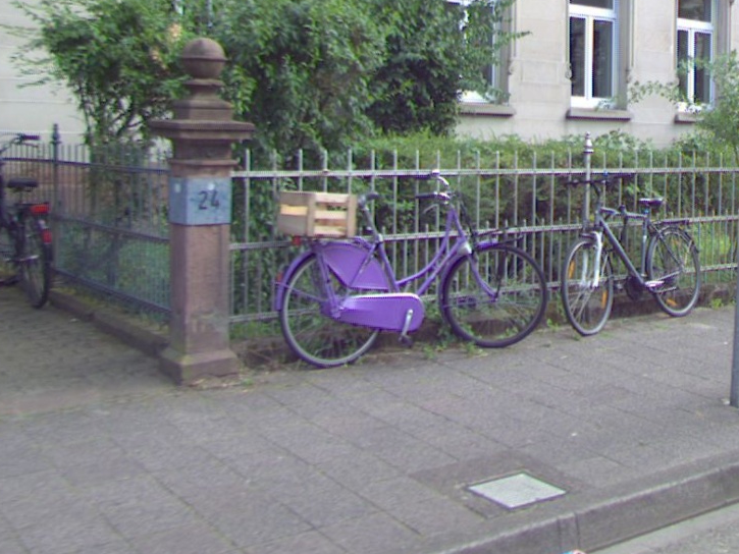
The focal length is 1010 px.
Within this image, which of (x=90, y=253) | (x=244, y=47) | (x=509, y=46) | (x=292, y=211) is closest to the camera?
(x=292, y=211)

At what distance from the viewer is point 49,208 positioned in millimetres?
8278

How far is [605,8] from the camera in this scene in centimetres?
1558

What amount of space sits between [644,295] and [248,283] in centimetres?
305

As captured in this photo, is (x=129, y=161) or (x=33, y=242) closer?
(x=129, y=161)

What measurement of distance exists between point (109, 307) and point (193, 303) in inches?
62.6

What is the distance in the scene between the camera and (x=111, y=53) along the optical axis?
26.7 feet

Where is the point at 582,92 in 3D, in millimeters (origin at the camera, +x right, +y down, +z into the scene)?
(3345, -2783, 15551)

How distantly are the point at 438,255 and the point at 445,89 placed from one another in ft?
20.9

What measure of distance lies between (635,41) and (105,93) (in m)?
9.81

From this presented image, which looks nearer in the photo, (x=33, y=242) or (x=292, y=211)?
(x=292, y=211)

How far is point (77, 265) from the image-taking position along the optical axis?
8.06 meters

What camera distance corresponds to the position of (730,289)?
8380mm

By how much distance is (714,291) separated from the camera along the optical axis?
8301 millimetres

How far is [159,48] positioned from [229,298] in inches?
139

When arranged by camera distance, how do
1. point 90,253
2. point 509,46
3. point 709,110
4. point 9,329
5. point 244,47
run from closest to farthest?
1. point 244,47
2. point 9,329
3. point 90,253
4. point 709,110
5. point 509,46

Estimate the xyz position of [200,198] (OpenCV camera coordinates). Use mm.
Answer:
(-918, -432, 5867)

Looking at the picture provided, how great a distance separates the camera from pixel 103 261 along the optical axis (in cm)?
757

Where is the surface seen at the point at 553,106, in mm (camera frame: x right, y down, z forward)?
(2775, -2456, 14958)

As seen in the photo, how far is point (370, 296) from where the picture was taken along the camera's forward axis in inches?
247

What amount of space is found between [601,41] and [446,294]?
11348 millimetres

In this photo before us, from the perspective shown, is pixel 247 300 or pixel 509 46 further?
pixel 509 46

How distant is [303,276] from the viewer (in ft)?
21.2
